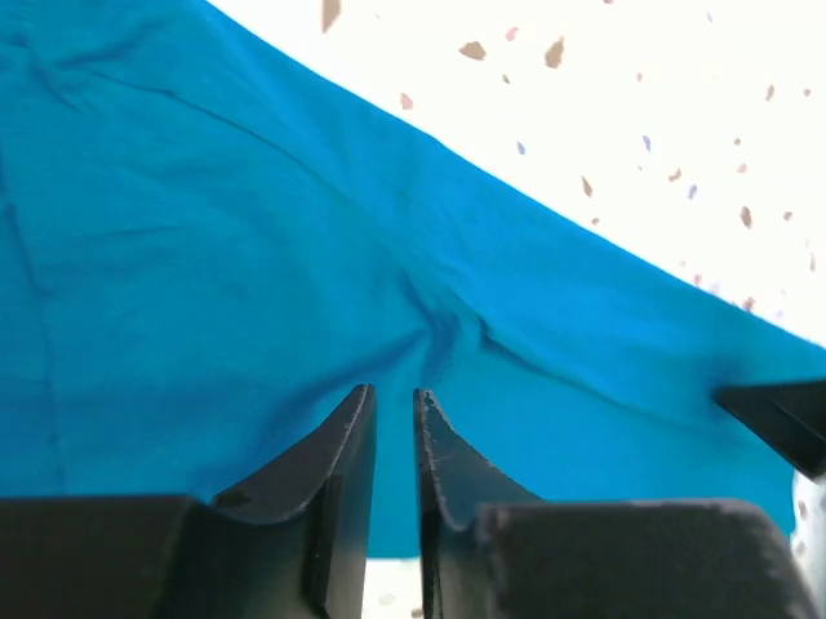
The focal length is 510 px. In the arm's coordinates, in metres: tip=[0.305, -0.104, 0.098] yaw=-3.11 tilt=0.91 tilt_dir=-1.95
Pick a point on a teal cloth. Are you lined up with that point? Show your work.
Teal cloth: at (236, 244)
Going straight down, the gripper lands at: (311, 361)
Gap right in the picture ≈ -0.031 m
Gap up in the picture ≈ 0.051 m
Picture right, in the arm's axes = (cos(yaw), sin(yaw)) = (cos(-3.11), sin(-3.11)) = (-1.000, -0.032)
Picture up, in the arm's axes = (-sin(yaw), cos(yaw)) = (0.032, -1.000)
Move = gap right × picture right + gap up × picture up = -0.031 × (-1.000, -0.032) + 0.051 × (0.032, -1.000) = (0.033, -0.050) m
Goal = tip + move = (0.305, -0.104) + (0.033, -0.050) = (0.338, -0.154) m
Distance to move = √(0.033² + (-0.050)²) = 0.060 m
Lined up (within 0.02 m)? 0.060 ≥ 0.02, so no
